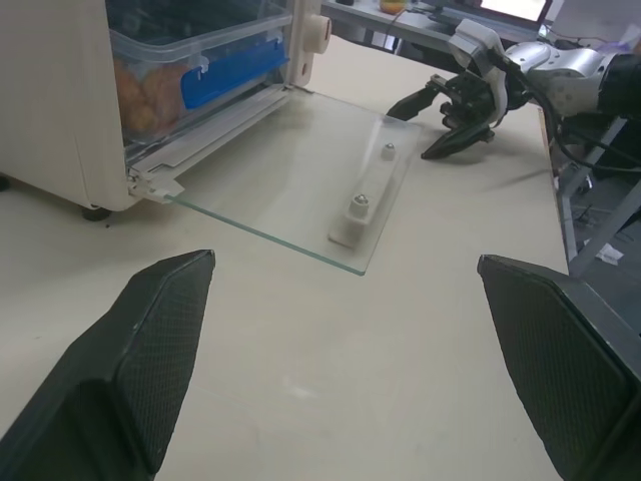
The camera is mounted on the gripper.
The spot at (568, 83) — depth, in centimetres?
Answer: About 40.3 centimetres
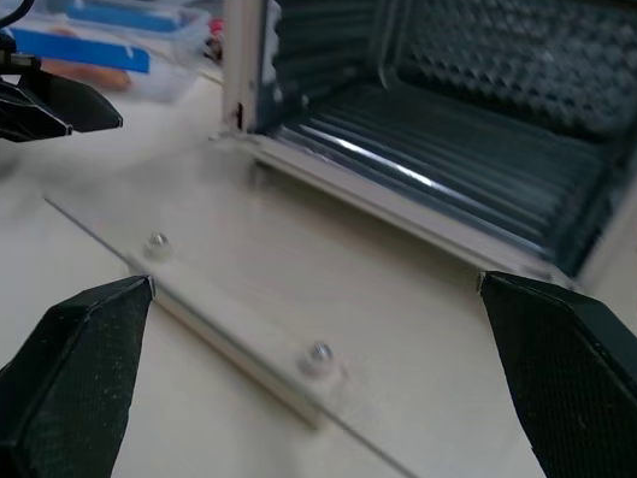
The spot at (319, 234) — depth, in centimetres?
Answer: About 34.2 centimetres
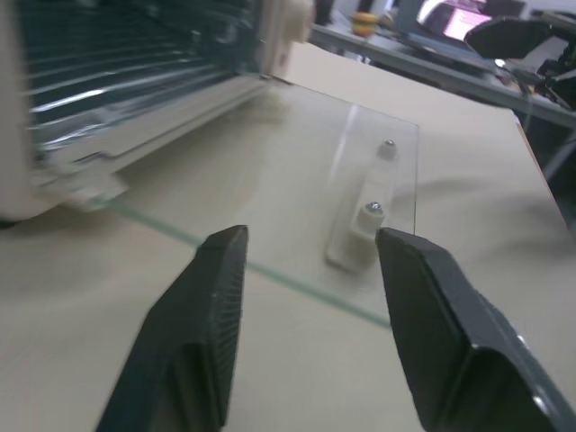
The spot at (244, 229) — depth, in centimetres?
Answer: About 9.7 centimetres
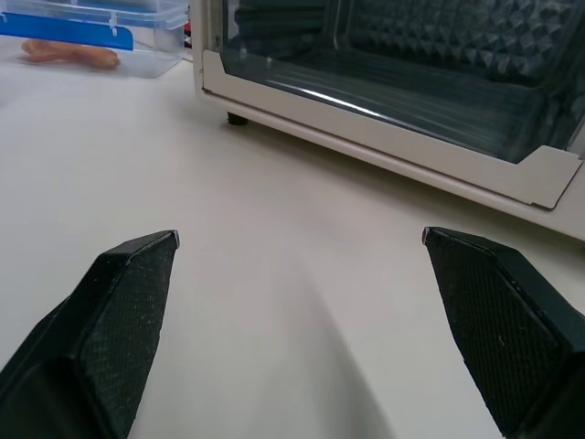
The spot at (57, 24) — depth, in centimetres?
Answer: About 35.4 centimetres
